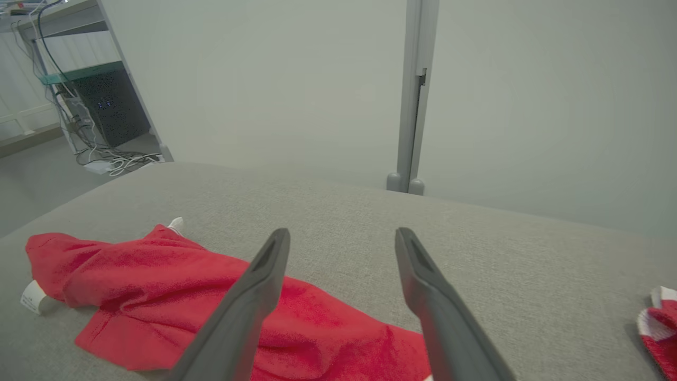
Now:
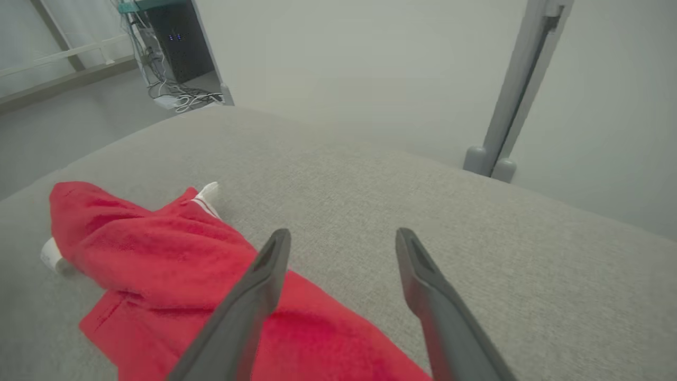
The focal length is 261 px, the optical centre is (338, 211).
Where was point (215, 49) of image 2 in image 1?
[153, 113]
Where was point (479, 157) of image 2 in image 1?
[396, 180]
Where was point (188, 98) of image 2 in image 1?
[122, 161]
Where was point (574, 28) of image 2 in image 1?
[436, 82]
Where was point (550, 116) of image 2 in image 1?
[437, 143]
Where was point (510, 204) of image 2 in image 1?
[406, 205]
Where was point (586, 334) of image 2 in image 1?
[454, 270]
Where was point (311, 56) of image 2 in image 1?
[247, 115]
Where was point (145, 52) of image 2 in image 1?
[71, 120]
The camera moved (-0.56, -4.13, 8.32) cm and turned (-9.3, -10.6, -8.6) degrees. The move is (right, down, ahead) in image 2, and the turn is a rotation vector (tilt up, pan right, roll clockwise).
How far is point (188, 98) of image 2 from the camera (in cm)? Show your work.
Match in image 1: (122, 161)
Lens distortion: small
Corrected for the turn = (122, 161) rotated by (9.3, 10.6, 8.6) degrees = (197, 98)
Parallax in x = 197 - 188 = 9 px, too small to triangulate
Estimated depth ≈ 160.5 cm
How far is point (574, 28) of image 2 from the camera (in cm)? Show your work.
Match in image 1: (436, 82)
Lens distortion: too large to triangulate
Estimated depth ≈ 36.9 cm
